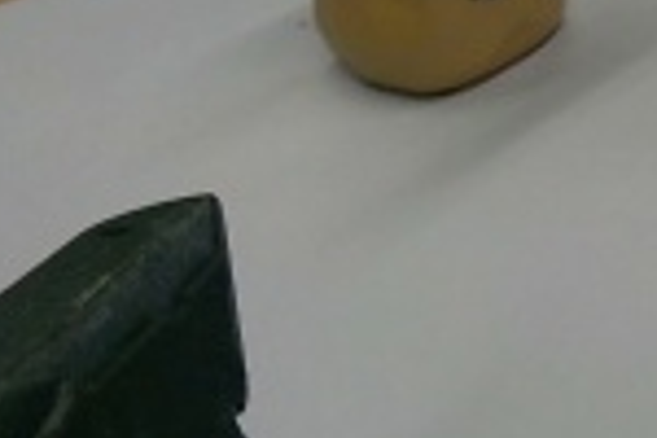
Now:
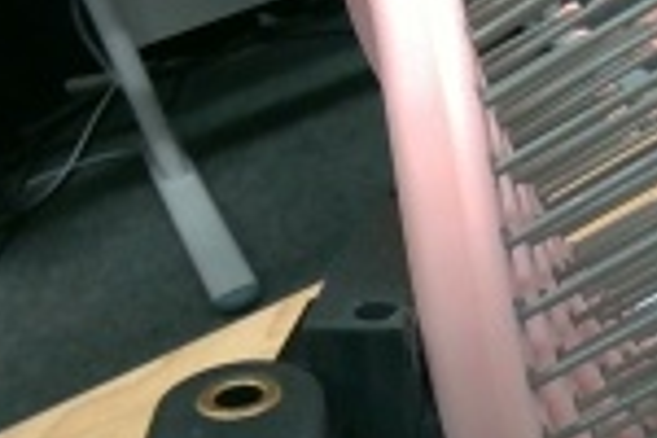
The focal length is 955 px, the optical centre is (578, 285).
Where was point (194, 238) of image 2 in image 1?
out of view
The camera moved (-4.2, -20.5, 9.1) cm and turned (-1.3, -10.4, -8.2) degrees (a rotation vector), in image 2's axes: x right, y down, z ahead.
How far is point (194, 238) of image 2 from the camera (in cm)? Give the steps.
Same point in image 1: out of view, so can't triangulate
Depth: about 145.6 cm
